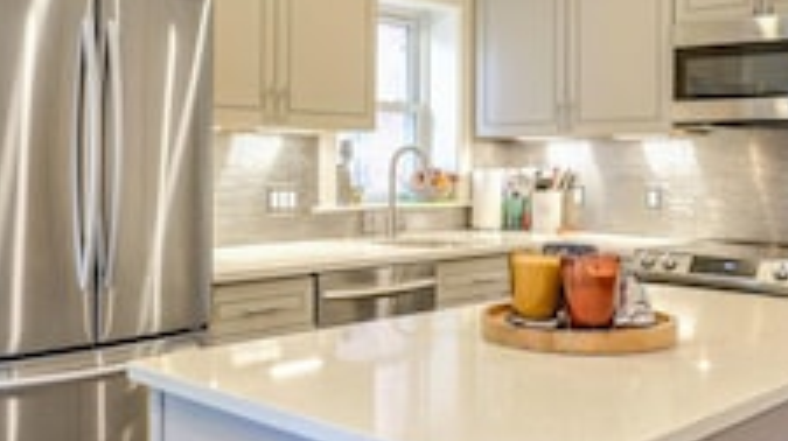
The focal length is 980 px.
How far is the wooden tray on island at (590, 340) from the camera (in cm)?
180.3
